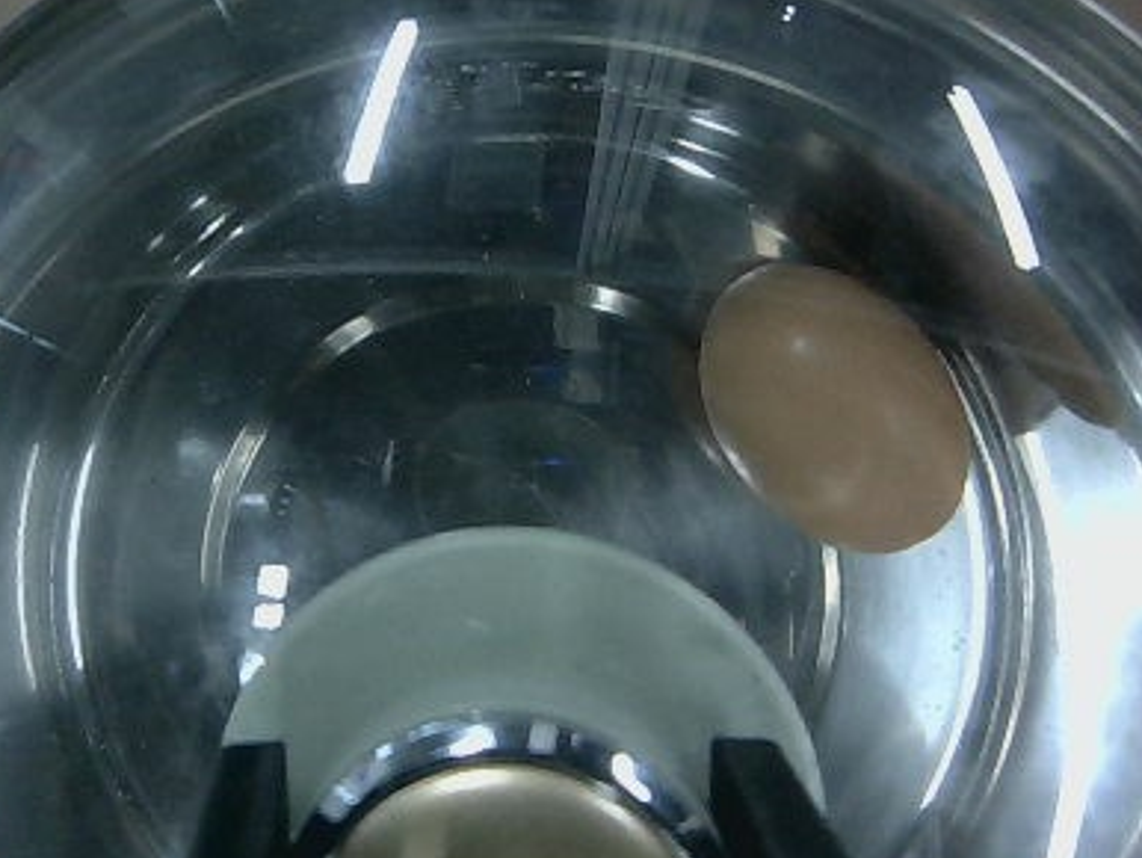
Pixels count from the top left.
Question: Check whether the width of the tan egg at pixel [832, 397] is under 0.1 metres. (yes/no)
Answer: yes

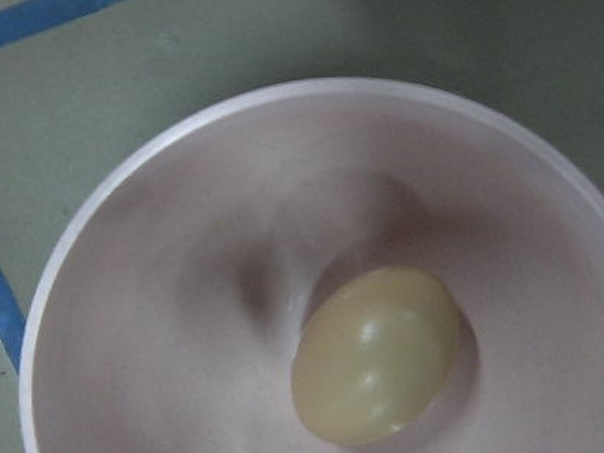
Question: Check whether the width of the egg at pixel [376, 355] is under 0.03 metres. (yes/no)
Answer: no

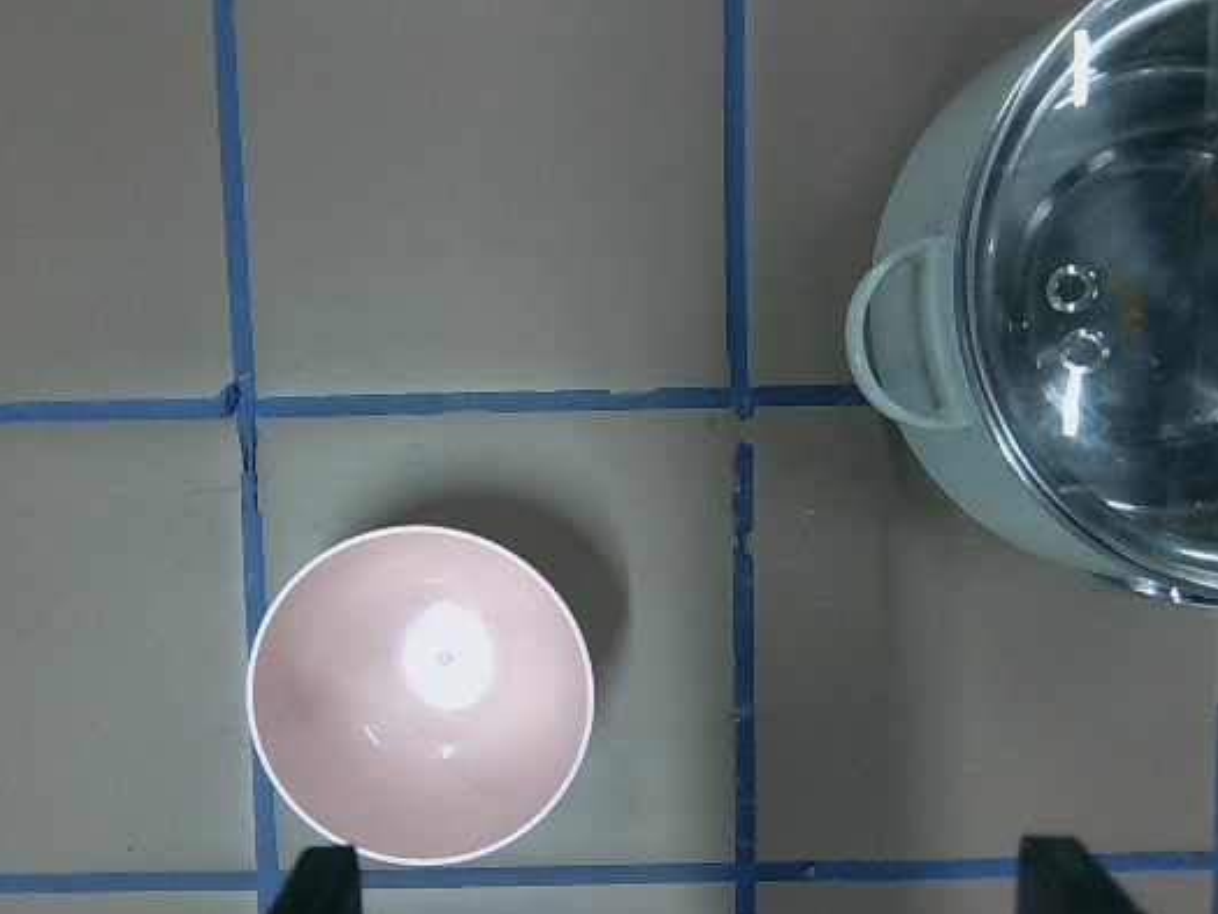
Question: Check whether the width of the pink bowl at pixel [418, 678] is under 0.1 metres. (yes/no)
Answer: no

